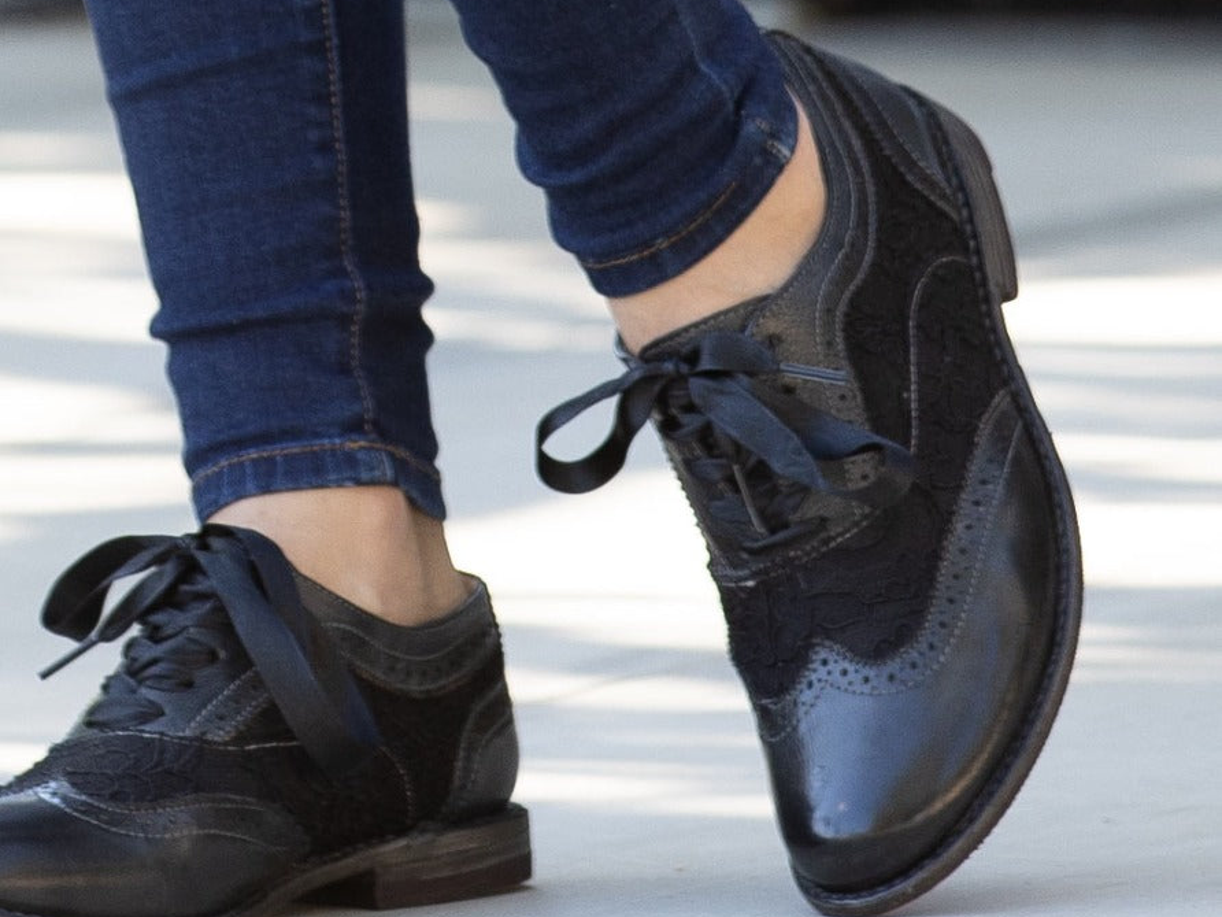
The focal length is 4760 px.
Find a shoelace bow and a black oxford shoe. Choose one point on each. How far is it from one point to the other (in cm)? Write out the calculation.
Shoelace bow: pixel (730, 435), depth ≈ 152.7 cm
Black oxford shoe: pixel (874, 502), depth ≈ 155.2 cm
Offset across the image ≈ 5.3 cm
Depth offset = 155.2 - 152.7 = 2.5 cm
Total distance = √(offset across the image² + depth offset²) = √(5.3² + 2.5²) = 5.9 cm
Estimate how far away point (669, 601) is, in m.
1.972
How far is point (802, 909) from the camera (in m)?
1.539
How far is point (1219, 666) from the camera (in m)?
1.817
